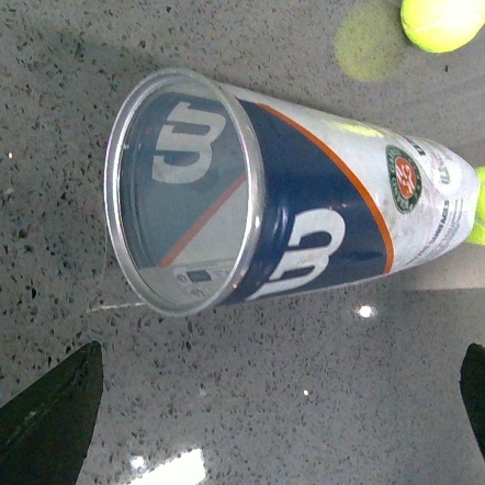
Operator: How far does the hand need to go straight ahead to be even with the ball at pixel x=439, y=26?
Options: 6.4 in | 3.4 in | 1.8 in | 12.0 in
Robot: 12.0 in
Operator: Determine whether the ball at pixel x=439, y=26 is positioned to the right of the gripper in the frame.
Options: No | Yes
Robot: Yes
